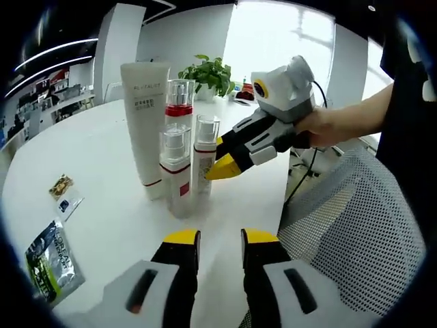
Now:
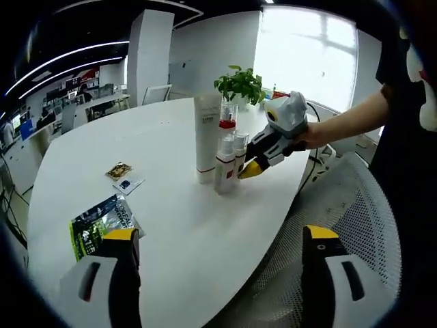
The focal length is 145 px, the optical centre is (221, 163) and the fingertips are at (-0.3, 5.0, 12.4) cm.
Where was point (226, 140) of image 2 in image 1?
[171, 135]
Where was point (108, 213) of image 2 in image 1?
[49, 247]
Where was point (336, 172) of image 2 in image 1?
[339, 173]
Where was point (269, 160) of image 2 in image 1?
[251, 155]
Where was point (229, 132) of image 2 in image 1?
[176, 122]
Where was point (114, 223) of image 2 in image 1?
[55, 260]
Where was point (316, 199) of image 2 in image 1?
[313, 209]
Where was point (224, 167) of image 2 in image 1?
[173, 180]
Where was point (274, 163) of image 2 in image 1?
[260, 161]
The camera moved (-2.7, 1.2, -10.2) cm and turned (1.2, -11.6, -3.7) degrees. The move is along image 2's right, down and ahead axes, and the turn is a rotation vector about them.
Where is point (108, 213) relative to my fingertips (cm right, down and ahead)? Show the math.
Same point in image 1: (49, 247)
Lens distortion: too large to triangulate
Estimated depth ≈ 20.3 cm
Right of the camera ≈ -21.8 cm
Down from the camera ≈ 9.7 cm
From the fingertips = (right, down, depth) - fingertips = (-21.8, 9.7, 20.3) - (-0.3, 5.0, 12.4) = (-21.5, 4.7, 7.9) cm
If I closed now, would that point be between the fingertips? no
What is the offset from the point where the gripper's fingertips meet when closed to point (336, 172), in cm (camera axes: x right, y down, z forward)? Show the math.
Same point in image 1: (339, 173)
Lens distortion: large, but it has little effect on this depth
Without the rotation = (339, 173) rotated by (-1.2, 11.6, 3.7) degrees = (397, 189)
Shift in x = 397 - 336 = 61 px
Pixels from centre = 397 - 221 = 176 px
Depth = (focal length * move right - pixels from centre * move ahead) / shift = (145 * (-2.7) - 176 * (-10.2)) / 61 = (-391.5 - (-1795.2)) / 61 = 1403.7 / 61 = 23.0 cm
Right of the camera ≈ 23.7 cm
Down from the camera ≈ 1.9 cm
From the fingertips = (right, down, depth) - fingertips = (23.7, 1.9, 23.0) - (-0.3, 5.0, 12.4) = (24.0, -3.1, 10.6) cm
If I closed now, would that point be between the fingertips? no
